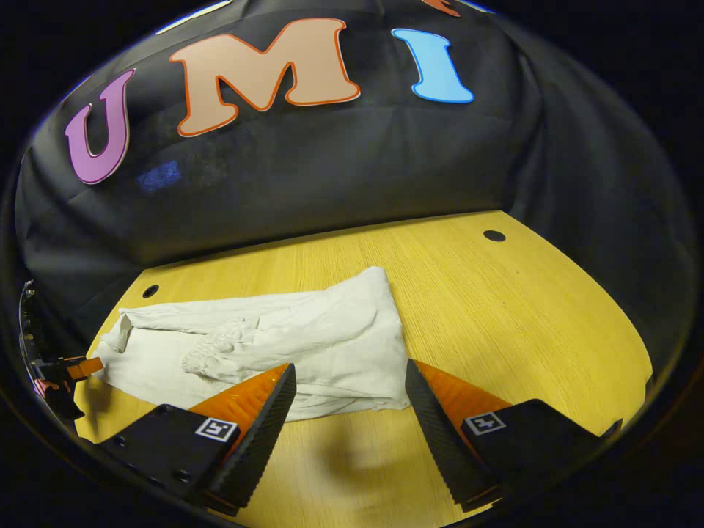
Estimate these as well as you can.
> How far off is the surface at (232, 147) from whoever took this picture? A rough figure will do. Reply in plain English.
The distance from the camera to the surface at (232, 147) is 384 mm.
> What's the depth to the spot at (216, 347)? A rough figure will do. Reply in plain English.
From the viewpoint of this photo, the spot at (216, 347) is 245 mm away.
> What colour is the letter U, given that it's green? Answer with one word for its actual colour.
Purple
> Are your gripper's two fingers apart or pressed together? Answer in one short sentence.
The two fingers are apart, so the gripper is open.
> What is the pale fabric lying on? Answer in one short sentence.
The pale fabric is lying on the wooden table.
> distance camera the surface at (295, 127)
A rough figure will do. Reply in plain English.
The surface at (295, 127) lies at roughly 395 mm from the camera.
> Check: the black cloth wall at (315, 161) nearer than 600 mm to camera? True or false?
true
